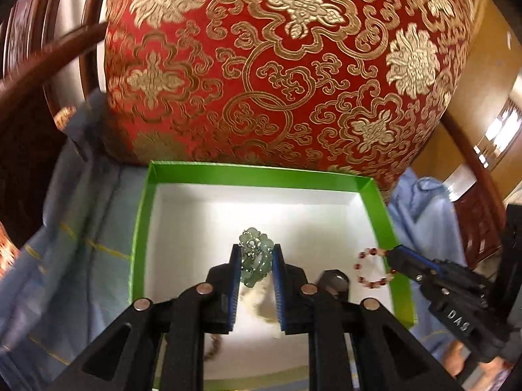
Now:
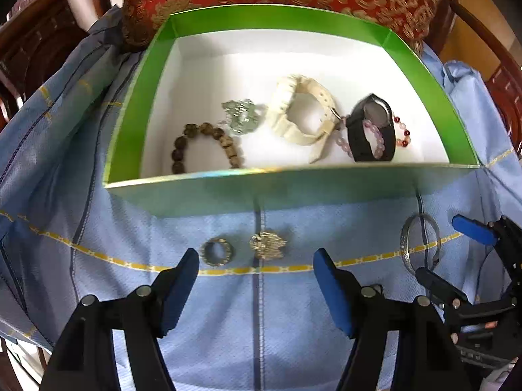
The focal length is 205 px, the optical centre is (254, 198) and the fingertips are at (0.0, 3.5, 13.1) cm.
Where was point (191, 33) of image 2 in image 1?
[173, 181]
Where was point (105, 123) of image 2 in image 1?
[94, 271]
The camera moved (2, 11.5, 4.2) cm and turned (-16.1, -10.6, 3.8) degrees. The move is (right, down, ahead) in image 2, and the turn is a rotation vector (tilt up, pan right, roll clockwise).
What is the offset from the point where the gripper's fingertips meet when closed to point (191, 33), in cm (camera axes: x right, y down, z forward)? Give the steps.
In image 1: (173, 181)
Lens distortion: too large to triangulate
Estimated depth ≈ 16.8 cm
Right of the camera ≈ -7.1 cm
Down from the camera ≈ -18.7 cm
Offset = (right, down, depth) − fingertips = (-7.1, -18.7, 16.8) − (0.0, 3.5, 13.1) = (-7.1, -22.2, 3.7) cm
Would closing now pinch that exact spot? no
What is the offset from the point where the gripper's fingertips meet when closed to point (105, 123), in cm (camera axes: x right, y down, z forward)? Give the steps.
In image 1: (94, 271)
Lens distortion: too large to triangulate
Estimated depth ≈ 16.4 cm
Right of the camera ≈ -15.7 cm
Down from the camera ≈ -7.9 cm
Offset = (right, down, depth) − fingertips = (-15.7, -7.9, 16.4) − (0.0, 3.5, 13.1) = (-15.7, -11.4, 3.3) cm
Would closing now pinch that exact spot? no
